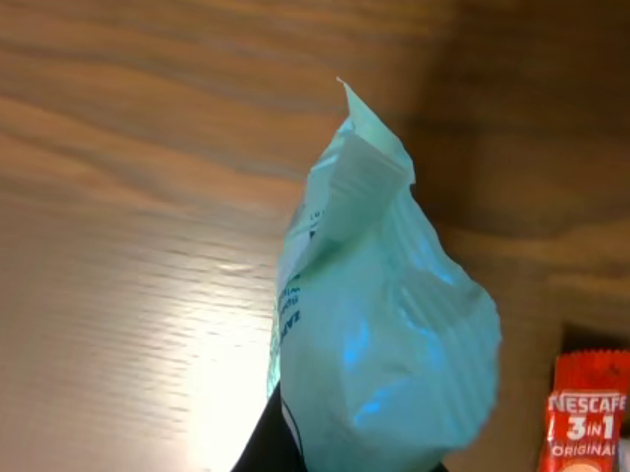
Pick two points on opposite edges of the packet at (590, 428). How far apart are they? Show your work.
True size ≈ 2.8 cm
Endpoints: (546, 419), (619, 434)
Size in the image = √((619 − 546)² + (434 − 419)²) = 75 px
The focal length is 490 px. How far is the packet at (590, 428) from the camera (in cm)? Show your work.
Depth = focal length × true size / size in the image = 490 × 2.8 / 75 = 18.3 cm
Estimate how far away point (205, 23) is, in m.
0.18
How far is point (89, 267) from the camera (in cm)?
20.0
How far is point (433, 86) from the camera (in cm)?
17.4
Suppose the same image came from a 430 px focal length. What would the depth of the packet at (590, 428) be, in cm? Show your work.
Depth = focal length × true size / size in the image = 430 × 2.8 / 75 = 16.1 cm
